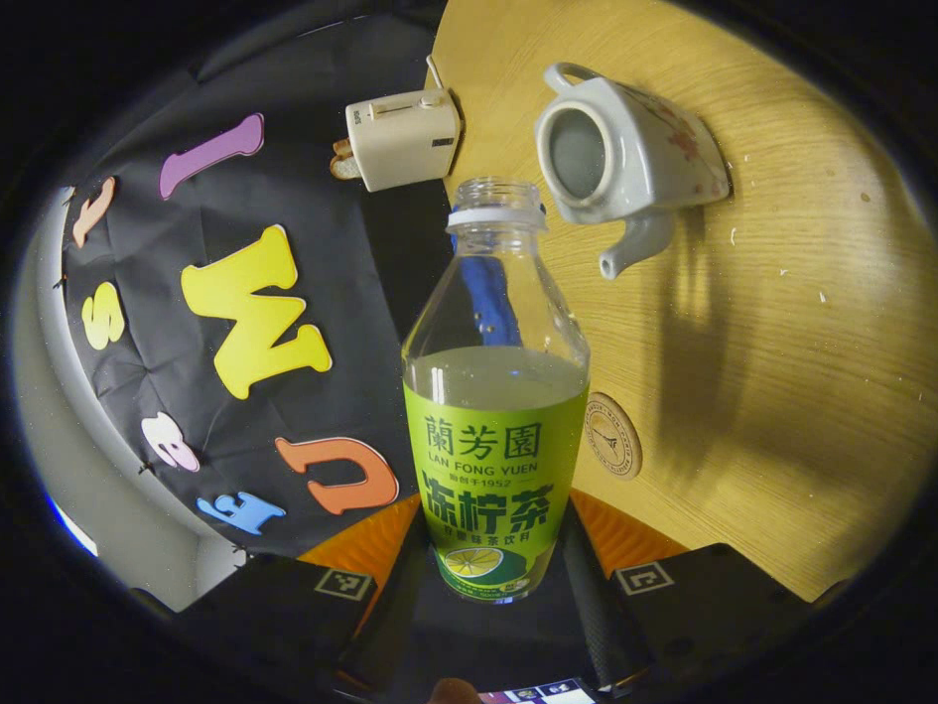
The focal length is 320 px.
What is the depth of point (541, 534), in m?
0.101
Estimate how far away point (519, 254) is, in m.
0.089
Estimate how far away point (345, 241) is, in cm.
57.2
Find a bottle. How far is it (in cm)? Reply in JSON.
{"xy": [494, 416], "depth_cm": 7.9}
